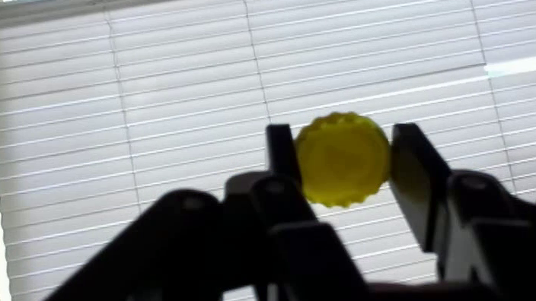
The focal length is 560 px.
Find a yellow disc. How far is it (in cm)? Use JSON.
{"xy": [341, 144], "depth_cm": 16.0}
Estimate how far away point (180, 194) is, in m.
0.120
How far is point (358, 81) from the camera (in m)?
0.773
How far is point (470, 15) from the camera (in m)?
0.799
